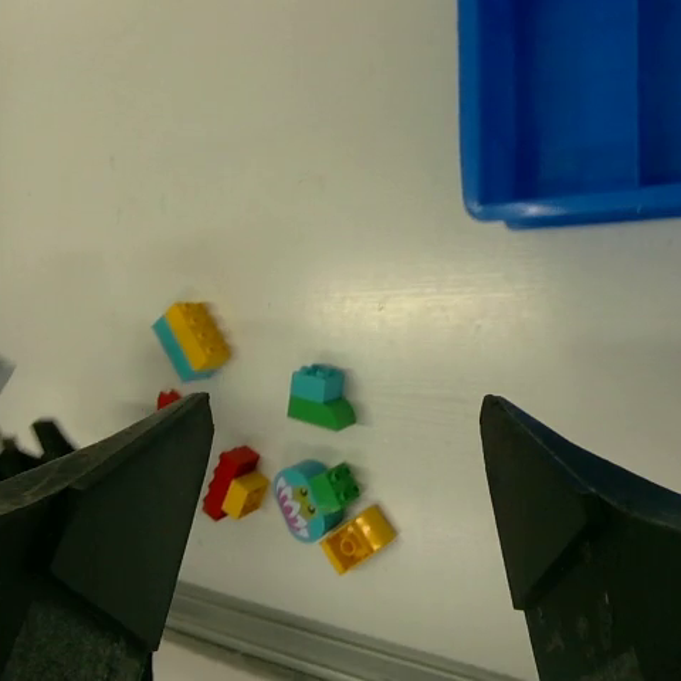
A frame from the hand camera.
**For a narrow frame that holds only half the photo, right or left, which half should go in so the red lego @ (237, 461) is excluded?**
Right.

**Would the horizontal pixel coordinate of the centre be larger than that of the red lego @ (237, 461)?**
Yes.

